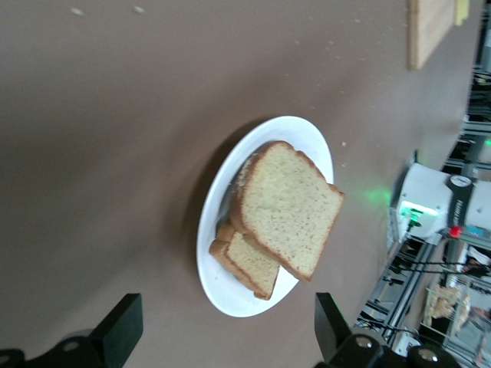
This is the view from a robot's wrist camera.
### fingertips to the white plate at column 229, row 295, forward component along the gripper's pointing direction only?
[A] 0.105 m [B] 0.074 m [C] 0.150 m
[C]

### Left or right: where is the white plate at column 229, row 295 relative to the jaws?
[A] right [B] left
[B]

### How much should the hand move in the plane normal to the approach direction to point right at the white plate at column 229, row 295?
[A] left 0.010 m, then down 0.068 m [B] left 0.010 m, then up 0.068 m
[A]

